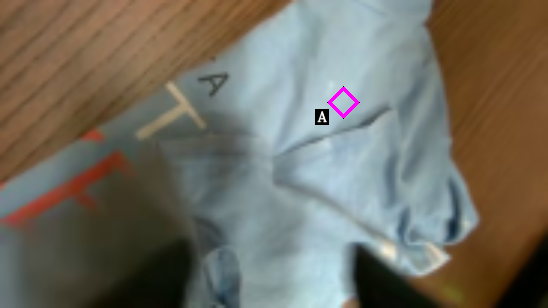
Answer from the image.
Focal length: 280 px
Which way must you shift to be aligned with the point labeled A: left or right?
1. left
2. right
2. right

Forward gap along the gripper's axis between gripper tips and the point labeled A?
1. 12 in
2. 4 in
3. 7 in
2. 4 in

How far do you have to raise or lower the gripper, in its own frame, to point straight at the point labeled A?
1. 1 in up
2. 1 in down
1. 1 in up

